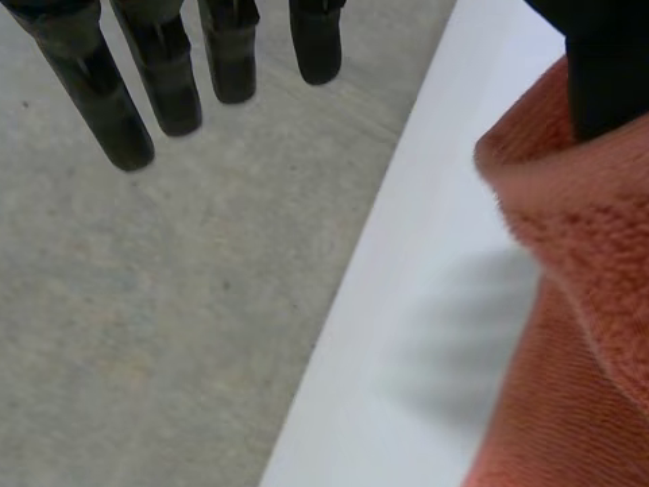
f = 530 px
Relative to the camera, the point at column 375, row 220 sits at a depth of 49.7 cm.
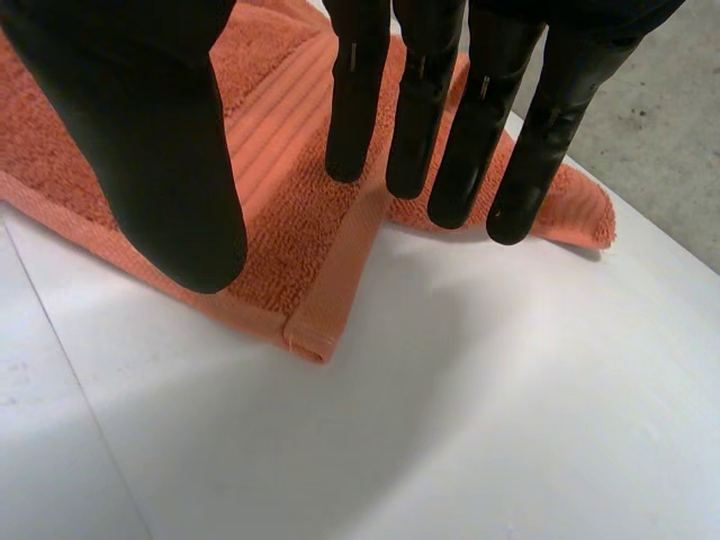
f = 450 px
Relative to the camera, the point at column 623, row 176 sits at a depth of 49.2 cm.
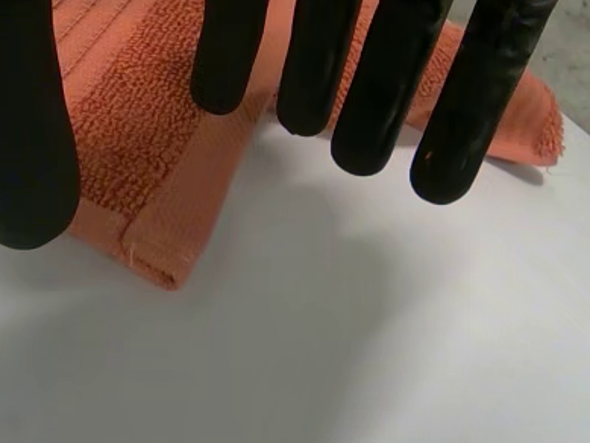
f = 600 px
Relative to the camera, the point at column 213, row 427 sits at a depth of 11.0 cm.
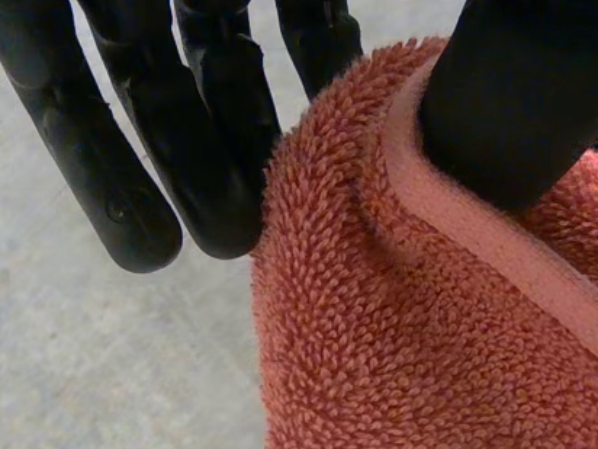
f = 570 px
Relative to the camera, the point at column 97, row 420 sits at a depth of 64.2 cm.
